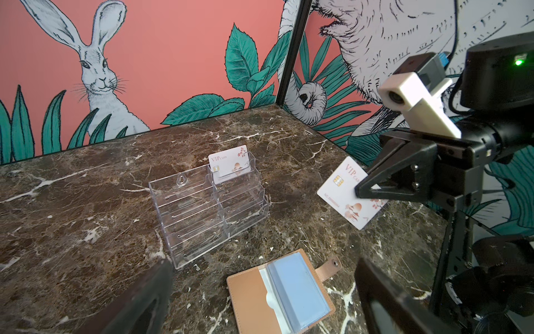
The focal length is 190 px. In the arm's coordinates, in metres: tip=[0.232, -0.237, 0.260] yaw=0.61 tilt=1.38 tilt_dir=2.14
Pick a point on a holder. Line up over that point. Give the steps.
Holder: pixel (248, 297)
Where the gripper would land: below the picture
Error right in the picture ~ 0.028 m
Error up in the picture ~ 0.066 m
Picture right, in the arm's axes = (cos(yaw), sin(yaw)) = (cos(0.61), sin(0.61)) = (0.820, 0.573)
Picture up, in the arm's axes = (-sin(yaw), cos(yaw)) = (-0.573, 0.820)
Move = error right * picture right + error up * picture up = 0.028 * (0.820, 0.573) + 0.066 * (-0.573, 0.820) = (-0.015, 0.070) m
Target = tip + move = (0.232, -0.237) + (-0.015, 0.070) = (0.217, -0.167) m
Distance to move = sqrt((-0.015)**2 + 0.070**2) = 0.072 m
Lined up before the move (within 0.02 m)? 0.072 >= 0.02, so no
